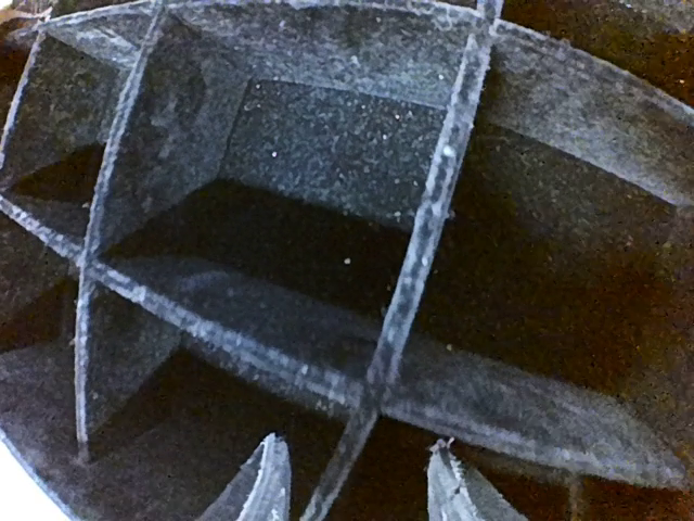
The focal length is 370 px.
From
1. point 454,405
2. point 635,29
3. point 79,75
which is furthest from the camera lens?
point 79,75

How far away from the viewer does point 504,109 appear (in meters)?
0.09

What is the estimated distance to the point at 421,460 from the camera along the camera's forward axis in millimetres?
116

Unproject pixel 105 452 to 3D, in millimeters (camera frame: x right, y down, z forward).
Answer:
(-90, 71, 100)

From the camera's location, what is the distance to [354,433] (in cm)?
6.7

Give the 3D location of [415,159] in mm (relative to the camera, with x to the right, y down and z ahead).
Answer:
(20, -32, 115)

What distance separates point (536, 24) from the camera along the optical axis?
104 mm

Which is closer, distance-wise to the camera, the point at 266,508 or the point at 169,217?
the point at 266,508

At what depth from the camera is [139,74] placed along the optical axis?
0.260 ft

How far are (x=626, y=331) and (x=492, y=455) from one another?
0.209 feet

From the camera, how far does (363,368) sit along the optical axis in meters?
0.08

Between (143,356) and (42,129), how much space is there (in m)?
0.11

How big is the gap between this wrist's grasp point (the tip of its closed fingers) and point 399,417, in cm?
3.6

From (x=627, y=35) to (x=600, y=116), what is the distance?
0.245ft

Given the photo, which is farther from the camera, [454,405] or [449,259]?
[449,259]

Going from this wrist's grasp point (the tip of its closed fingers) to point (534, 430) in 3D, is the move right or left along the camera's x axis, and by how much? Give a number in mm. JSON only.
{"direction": "right", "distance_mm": 37}

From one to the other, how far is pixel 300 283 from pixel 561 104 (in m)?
0.10

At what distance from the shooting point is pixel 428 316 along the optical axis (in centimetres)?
11.6

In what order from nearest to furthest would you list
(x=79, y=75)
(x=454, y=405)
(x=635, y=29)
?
(x=454, y=405) → (x=635, y=29) → (x=79, y=75)

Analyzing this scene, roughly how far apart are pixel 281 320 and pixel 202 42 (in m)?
0.09

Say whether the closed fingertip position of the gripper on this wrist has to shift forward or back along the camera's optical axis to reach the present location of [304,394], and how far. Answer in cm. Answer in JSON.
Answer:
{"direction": "forward", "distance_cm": 3.5}

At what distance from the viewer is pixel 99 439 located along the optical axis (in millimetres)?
97

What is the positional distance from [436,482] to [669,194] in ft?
0.38

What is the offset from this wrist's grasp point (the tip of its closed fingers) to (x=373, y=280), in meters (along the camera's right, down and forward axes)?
(0.005, -0.047, 0.027)

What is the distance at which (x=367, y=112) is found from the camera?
118mm

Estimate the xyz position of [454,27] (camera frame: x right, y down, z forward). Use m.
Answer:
(0.021, -0.047, 0.063)

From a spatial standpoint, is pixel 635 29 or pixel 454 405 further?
pixel 635 29
